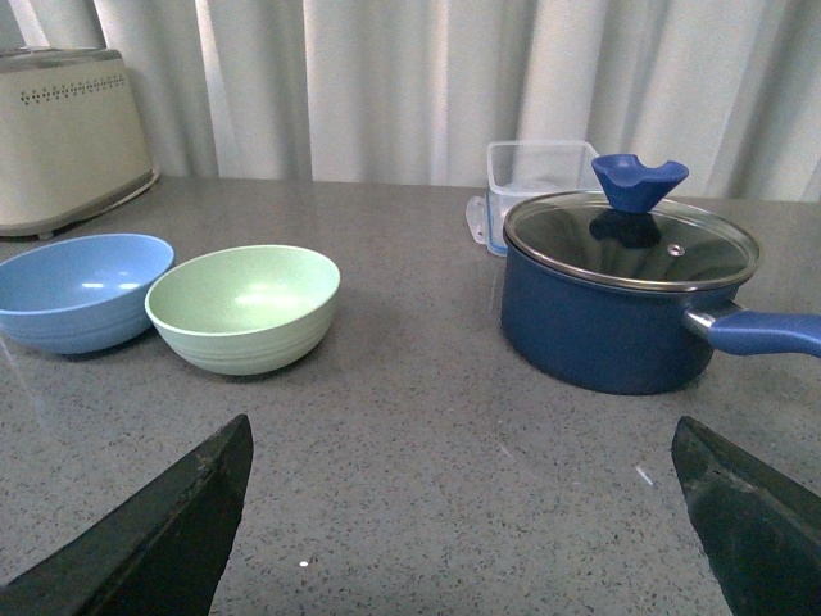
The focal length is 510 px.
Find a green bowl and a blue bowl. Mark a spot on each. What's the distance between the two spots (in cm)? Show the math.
Green bowl: pixel (246, 308), depth ≈ 42.4 cm
Blue bowl: pixel (72, 294), depth ≈ 43.1 cm
Difference across the image ≈ 15.2 cm
Depth difference = 43.1 − 42.4 = 0.7 cm
Total distance = √(difference across the image² + depth difference²) = √(15.2² + 0.7²) = 15.2 cm
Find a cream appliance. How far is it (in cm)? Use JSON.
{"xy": [72, 137], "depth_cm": 60.4}
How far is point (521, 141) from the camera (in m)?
0.693
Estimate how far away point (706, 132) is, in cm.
68.0
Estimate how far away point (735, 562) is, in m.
0.083
